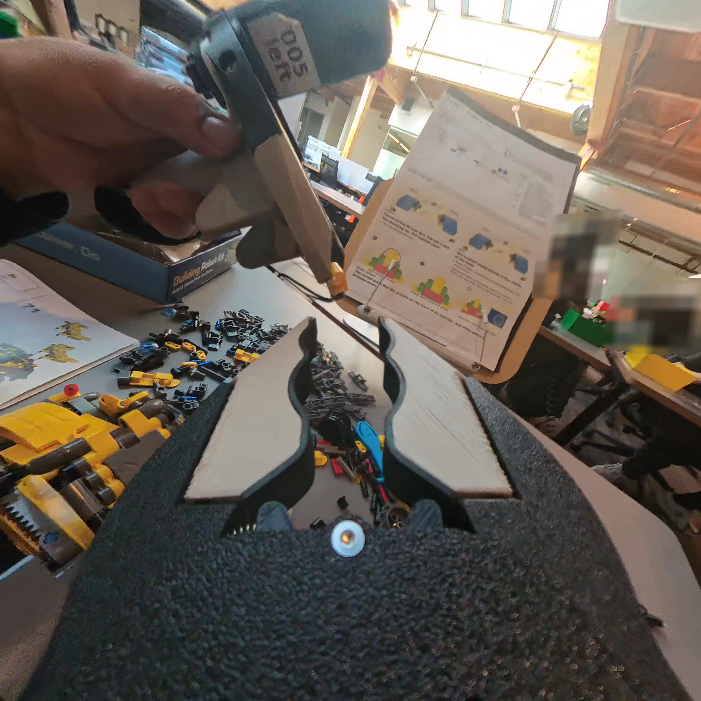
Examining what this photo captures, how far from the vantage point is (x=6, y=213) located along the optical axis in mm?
162

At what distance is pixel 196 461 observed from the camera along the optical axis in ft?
0.227

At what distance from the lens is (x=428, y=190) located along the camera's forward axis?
475mm

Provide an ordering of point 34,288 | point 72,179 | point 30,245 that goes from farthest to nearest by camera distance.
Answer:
point 30,245
point 34,288
point 72,179

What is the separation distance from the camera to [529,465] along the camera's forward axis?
6.9 centimetres

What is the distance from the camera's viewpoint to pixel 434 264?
472 mm

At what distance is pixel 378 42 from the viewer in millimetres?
174

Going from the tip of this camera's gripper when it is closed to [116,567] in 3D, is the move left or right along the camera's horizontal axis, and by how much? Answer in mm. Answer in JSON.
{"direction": "left", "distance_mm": 40}

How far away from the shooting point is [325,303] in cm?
60.5

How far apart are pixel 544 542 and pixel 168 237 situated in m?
0.228

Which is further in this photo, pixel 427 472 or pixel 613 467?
pixel 613 467

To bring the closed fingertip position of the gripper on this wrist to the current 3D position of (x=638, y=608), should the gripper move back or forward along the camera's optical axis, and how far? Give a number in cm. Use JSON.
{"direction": "back", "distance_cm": 10.5}

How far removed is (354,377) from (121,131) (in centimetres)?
33.1

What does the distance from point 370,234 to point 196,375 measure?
0.328m

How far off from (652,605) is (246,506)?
48.9 cm

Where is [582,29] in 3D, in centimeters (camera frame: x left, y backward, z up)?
(-341.5, -432.1, 472.4)

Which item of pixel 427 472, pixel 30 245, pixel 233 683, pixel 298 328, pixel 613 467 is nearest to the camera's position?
pixel 233 683

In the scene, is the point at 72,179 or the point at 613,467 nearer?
the point at 72,179

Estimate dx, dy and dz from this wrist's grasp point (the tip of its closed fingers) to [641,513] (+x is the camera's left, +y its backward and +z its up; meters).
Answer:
(-0.452, -0.303, -0.267)

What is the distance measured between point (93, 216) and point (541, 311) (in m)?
0.653

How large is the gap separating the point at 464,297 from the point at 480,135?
307mm

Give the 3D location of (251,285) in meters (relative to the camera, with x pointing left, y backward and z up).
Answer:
(0.179, -0.534, 0.118)

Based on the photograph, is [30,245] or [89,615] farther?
[30,245]

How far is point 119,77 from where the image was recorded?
137 mm

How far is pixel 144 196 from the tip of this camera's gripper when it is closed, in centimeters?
13.9

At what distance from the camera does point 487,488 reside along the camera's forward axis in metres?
0.064

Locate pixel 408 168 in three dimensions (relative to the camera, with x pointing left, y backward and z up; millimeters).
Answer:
(-94, -475, 294)
